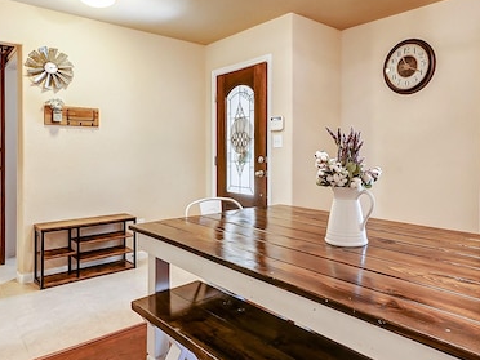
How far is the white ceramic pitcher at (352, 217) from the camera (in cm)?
160.7
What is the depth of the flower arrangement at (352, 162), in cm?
158.4
